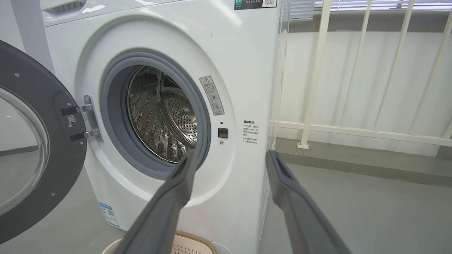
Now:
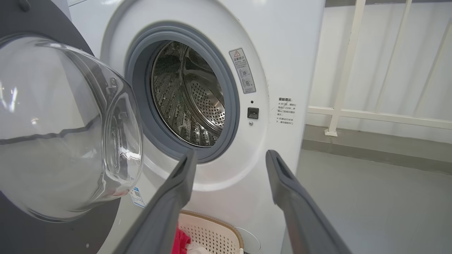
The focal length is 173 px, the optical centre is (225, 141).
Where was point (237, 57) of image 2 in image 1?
[206, 83]
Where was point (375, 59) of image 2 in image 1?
[338, 79]
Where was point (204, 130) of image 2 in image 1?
[182, 146]
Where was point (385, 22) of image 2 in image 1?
[345, 47]
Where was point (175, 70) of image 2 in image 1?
[153, 87]
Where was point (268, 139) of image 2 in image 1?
[237, 157]
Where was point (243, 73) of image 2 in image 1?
[212, 98]
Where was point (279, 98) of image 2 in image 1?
[244, 121]
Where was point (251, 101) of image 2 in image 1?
[221, 122]
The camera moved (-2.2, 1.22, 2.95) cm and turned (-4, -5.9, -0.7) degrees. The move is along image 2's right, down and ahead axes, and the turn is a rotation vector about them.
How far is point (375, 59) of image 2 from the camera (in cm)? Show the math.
Same point in image 1: (338, 79)
Lens distortion: too large to triangulate
Estimated depth: about 100.5 cm
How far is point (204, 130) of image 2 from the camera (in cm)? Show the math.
Same point in image 1: (182, 146)
Lens distortion: small
Without the rotation = (182, 146) rotated by (4, 5.9, 0.7) degrees = (201, 134)
Parallax in y = 134 - 130 = 4 px, too small to triangulate
Estimated depth: about 81.1 cm
